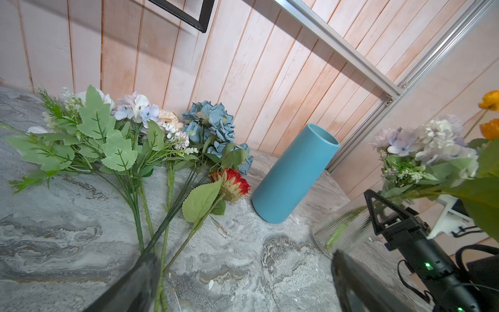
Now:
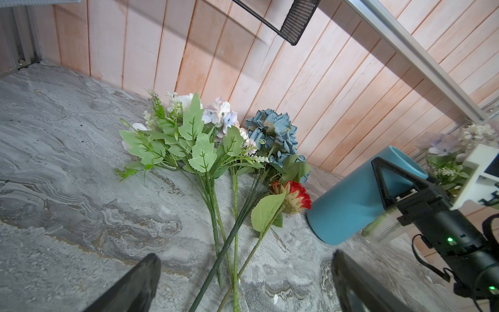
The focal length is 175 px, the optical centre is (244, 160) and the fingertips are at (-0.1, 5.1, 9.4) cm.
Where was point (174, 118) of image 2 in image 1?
[73, 116]
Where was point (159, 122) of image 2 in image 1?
[58, 122]
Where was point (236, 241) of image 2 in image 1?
[166, 236]
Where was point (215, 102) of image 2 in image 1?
[127, 96]
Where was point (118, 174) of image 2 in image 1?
[14, 185]
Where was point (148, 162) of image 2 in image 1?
[51, 168]
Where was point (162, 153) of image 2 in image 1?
[69, 157]
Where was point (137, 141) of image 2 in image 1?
[32, 146]
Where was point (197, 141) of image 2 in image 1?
[108, 138]
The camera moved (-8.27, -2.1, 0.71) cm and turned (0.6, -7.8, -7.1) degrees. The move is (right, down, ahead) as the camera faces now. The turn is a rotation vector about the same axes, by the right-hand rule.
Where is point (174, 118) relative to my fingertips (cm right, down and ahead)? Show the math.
Match in image 1: (73, 116)
Lens distortion: small
With the camera's turn undone = (73, 116) rotated by (-0.6, 7.8, 7.1) degrees = (120, 105)
Parallax in x = 120 - 174 = -54 px
Pixels from centre = 120 - 244 = -124 px
Depth = (focal length * move right - pixels from centre * move ahead) / parallax = (175 * (-8.27) - (-124) * 0.71) / (-54) = (-1447.25 - (-88.04)) / (-54) = -1359.21 / (-54) = 25.2 cm
Right of the camera ≈ -10.0 cm
Down from the camera ≈ -5.7 cm
From the fingertips = (right, down, depth) - fingertips = (-10.0, -5.7, 25.2) - (-0.1, 5.1, 9.4) = (-9.9, -10.8, 15.8) cm
Between the fingers? no
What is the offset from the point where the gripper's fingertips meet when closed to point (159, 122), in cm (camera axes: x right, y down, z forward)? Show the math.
Match in image 1: (58, 122)
Lens distortion: small
With the camera's turn undone = (58, 122) rotated by (-0.6, 7.8, 7.1) degrees = (108, 110)
Parallax in x = 108 - 159 = -51 px
Pixels from centre = 108 - 244 = -136 px
Depth = (focal length * move right - pixels from centre * move ahead) / parallax = (175 * (-8.27) - (-136) * 0.71) / (-51) = (-1447.25 - (-96.56)) / (-51) = -1350.69 / (-51) = 26.5 cm
Right of the camera ≈ -12.9 cm
Down from the camera ≈ -5.5 cm
From the fingertips = (right, down, depth) - fingertips = (-12.9, -5.5, 26.5) - (-0.1, 5.1, 9.4) = (-12.8, -10.6, 17.1) cm
Between the fingers? no
